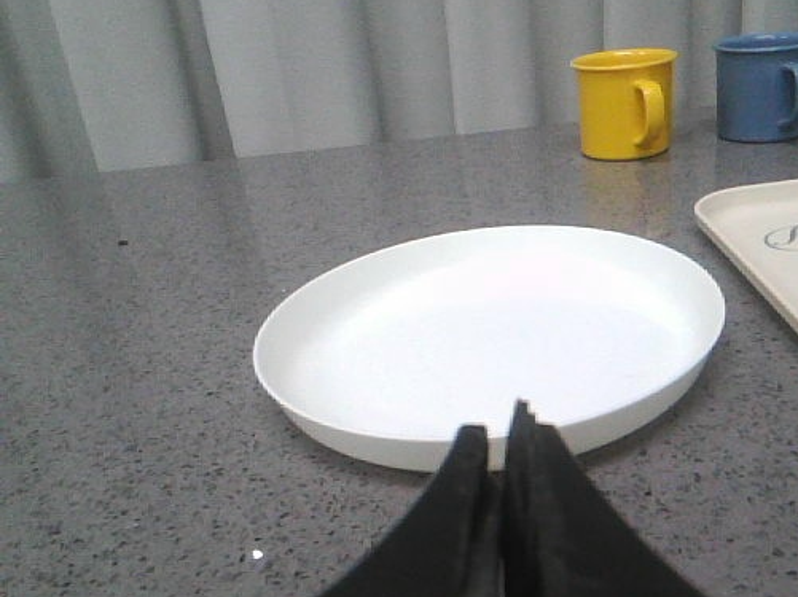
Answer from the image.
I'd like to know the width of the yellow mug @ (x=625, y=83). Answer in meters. 0.067 m
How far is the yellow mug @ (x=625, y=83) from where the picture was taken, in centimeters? 54.4 cm
